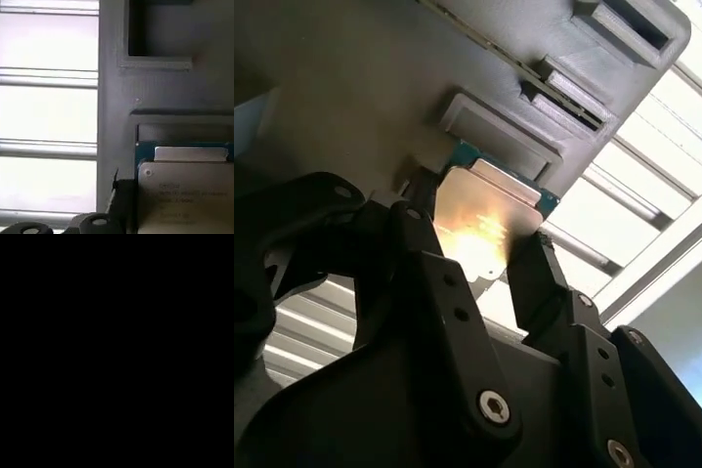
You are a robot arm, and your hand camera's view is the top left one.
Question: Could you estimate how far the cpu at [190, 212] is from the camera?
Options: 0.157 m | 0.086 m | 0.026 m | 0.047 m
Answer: 0.157 m

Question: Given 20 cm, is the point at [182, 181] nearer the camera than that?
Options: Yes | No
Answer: Yes

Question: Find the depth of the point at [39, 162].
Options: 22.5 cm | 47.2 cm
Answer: 22.5 cm

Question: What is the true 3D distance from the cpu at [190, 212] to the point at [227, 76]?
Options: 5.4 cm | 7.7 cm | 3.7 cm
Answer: 7.7 cm

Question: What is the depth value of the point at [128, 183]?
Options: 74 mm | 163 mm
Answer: 163 mm

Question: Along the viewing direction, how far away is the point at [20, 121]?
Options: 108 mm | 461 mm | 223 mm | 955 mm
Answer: 223 mm

